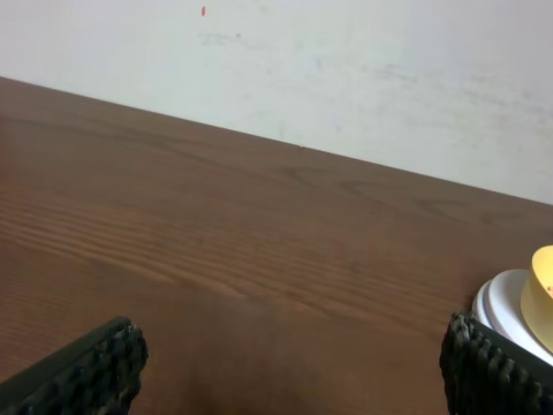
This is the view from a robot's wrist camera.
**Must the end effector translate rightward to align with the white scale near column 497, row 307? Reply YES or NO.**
YES

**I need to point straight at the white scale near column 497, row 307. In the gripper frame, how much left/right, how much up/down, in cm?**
Move the gripper 17.3 centimeters to the right and 14.6 centimeters down.

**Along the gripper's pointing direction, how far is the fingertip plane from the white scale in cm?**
18.1 centimeters more.

